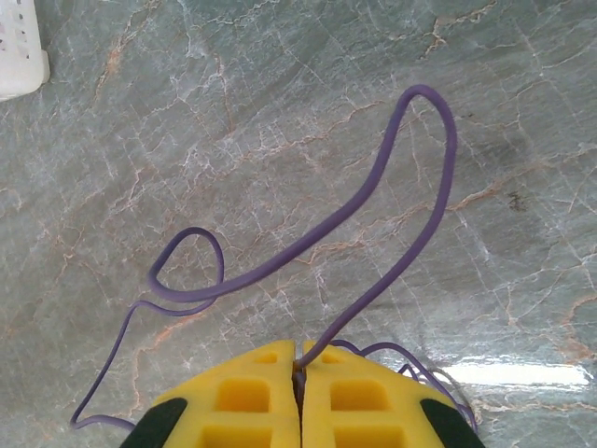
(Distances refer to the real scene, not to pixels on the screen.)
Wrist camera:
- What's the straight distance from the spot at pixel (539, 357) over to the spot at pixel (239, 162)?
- The 3D distance between the spot at pixel (539, 357) and the spot at pixel (239, 162) comes to 164 mm.
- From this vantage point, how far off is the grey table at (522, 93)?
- From where the picture was taken, the grey table at (522, 93) is about 137 mm away.
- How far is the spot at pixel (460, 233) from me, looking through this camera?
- Measured from the camera, the spot at pixel (460, 233) is 153 mm away.
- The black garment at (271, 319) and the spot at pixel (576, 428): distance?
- There isn't a black garment in this view.
